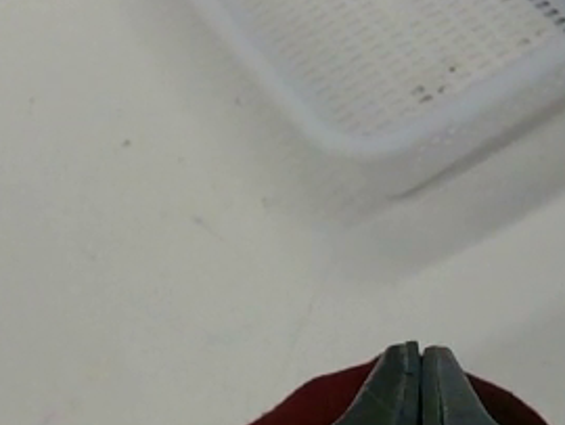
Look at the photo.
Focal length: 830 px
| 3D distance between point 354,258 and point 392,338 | 0.056 metres. |
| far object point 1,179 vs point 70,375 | Point 1,179. |
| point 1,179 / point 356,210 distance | 0.234 metres. |
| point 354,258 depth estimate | 0.480 metres. |
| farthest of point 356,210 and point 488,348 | Point 356,210. |
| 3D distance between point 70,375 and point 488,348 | 0.234 metres. |
